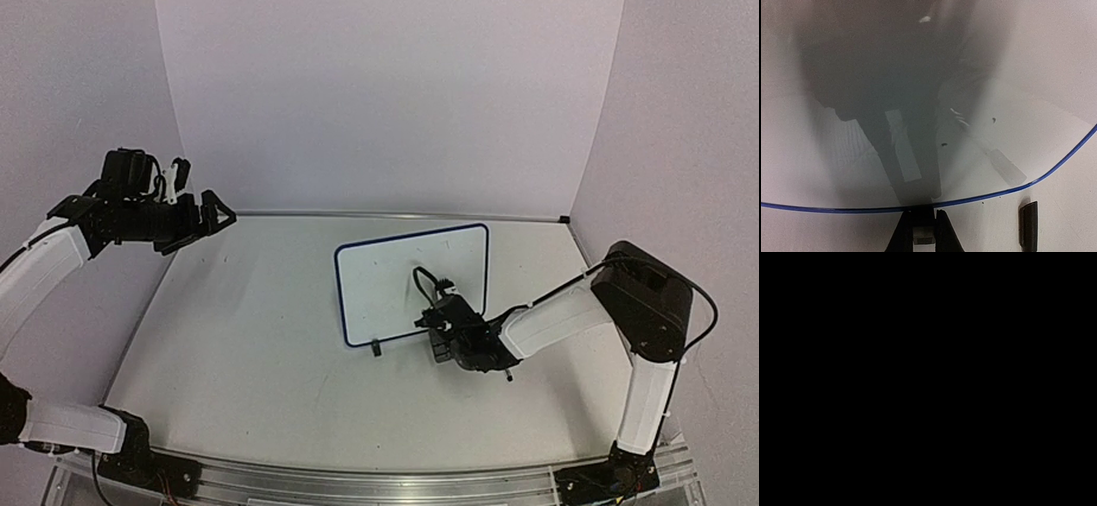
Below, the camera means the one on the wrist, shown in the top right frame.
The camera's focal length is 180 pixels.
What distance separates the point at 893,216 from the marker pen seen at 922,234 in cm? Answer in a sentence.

In the real scene, the point at 893,216 and the marker pen seen at 922,234 are separated by 2.4 cm, point to point.

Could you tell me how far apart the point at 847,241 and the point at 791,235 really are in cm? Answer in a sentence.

distance from the point at 847,241 to the point at 791,235 is roughly 4.1 cm

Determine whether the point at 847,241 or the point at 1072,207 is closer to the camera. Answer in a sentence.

Of the point at 847,241 and the point at 1072,207, the shallower in depth is the point at 847,241.

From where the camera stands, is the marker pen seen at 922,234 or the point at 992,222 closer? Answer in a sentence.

Of the marker pen seen at 922,234 and the point at 992,222, the lower depth value goes to the marker pen seen at 922,234.

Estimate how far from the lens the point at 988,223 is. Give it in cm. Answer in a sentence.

From where the picture was taken, the point at 988,223 is about 11.2 cm away.

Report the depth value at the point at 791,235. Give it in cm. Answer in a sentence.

Measured from the camera, the point at 791,235 is 8.2 cm away.

